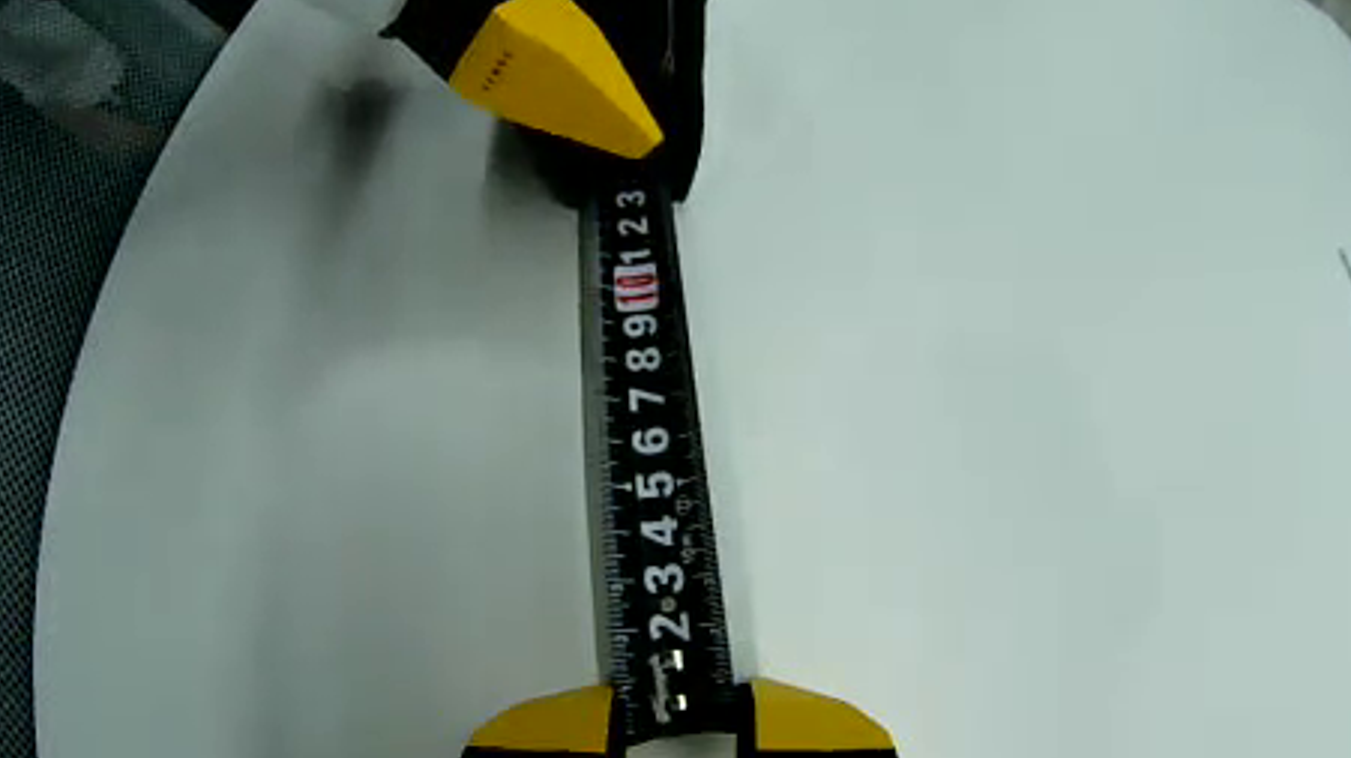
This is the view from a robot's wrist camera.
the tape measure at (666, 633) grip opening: 0.02 m
